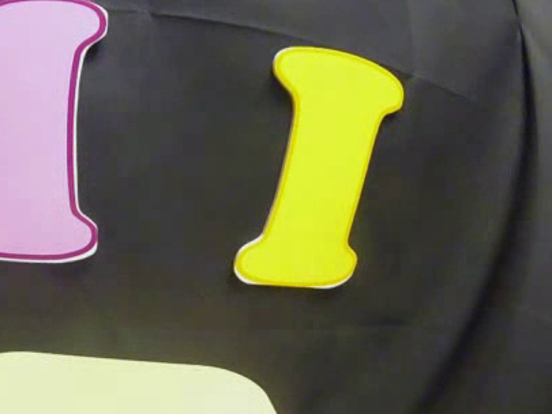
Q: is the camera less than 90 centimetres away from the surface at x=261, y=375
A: Yes.
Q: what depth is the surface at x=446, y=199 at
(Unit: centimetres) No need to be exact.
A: It's roughly 55 centimetres from the lens.
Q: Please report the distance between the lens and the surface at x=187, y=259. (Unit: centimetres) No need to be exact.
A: Maybe 45 centimetres.
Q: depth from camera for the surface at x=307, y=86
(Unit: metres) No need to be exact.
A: Looks like 0.44 metres.
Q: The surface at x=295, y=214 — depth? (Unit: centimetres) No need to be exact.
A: Roughly 48 centimetres.
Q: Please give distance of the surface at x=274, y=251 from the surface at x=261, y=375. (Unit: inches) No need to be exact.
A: It's about 8 inches.
